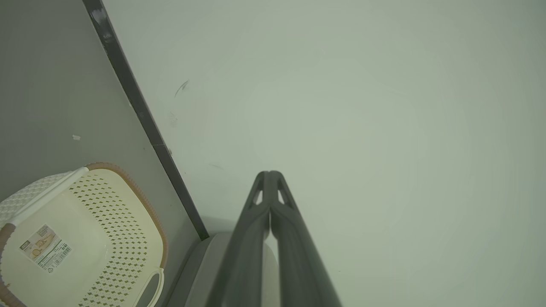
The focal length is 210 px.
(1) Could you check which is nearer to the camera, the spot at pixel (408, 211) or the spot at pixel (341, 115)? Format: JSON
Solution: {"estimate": "spot at pixel (341, 115)"}
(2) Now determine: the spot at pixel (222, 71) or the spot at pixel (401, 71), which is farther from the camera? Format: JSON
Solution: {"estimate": "spot at pixel (222, 71)"}
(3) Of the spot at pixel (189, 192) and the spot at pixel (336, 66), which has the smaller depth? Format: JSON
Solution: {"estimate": "spot at pixel (336, 66)"}
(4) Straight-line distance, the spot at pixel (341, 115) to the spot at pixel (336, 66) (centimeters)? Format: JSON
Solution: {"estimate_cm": 11.2}
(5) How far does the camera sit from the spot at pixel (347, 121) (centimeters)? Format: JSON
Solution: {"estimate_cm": 50.1}
